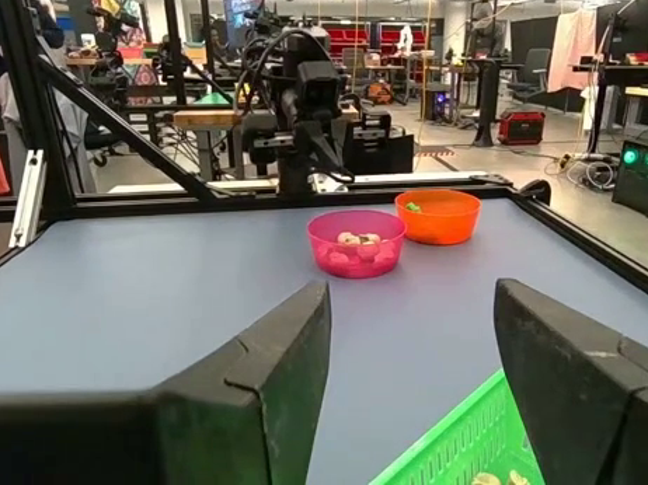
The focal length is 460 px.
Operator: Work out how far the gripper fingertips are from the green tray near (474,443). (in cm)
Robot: 18.8 cm, roughly.
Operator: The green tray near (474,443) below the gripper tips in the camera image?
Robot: Yes.
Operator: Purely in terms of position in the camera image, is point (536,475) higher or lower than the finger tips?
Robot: In the camera image, point (536,475) appears lower than the finger tips.
